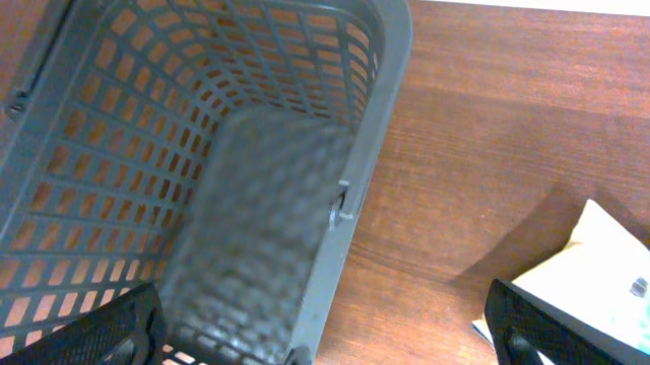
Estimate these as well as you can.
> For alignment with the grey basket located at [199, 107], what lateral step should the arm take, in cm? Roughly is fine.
18cm to the left.
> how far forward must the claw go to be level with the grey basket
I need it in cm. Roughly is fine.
Roughly 39cm.
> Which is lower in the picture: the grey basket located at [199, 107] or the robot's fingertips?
The robot's fingertips.
